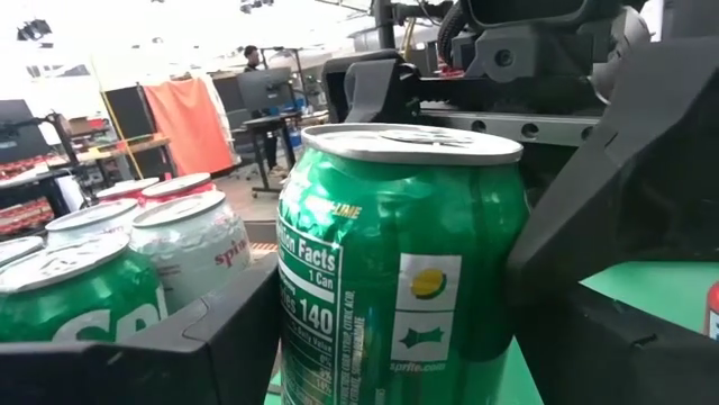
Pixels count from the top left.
Q1. How far into the scene is the surface at (683, 272), counting from the camera in inches? Just the number.
A1. 19.6

Q2. The surface at (677, 262) is how far from the camera in inches? Just the number.
A2. 20.4

Q3. Roughly how much farther back than the surface at (161, 233) is the surface at (408, 23) in inches? Just the number.
A3. 33.7

Q4. Guess how far the surface at (6, 132) is from the lens. Measure in inches. Just the number.
A4. 96.5

Q5. Where along the depth axis is the surface at (24, 132), counting from the camera in inches? Just the number.
A5. 101.3

